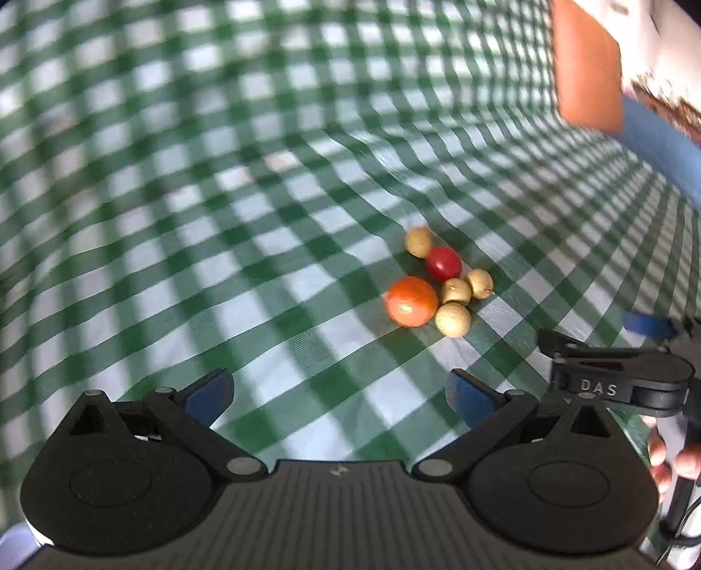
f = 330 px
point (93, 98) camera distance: 0.222 m
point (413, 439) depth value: 0.180 m
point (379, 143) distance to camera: 0.384 m
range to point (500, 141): 0.441 m
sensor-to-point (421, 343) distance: 0.224 m
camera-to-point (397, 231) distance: 0.291 m
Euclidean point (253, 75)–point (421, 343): 0.339 m
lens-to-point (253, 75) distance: 0.307 m
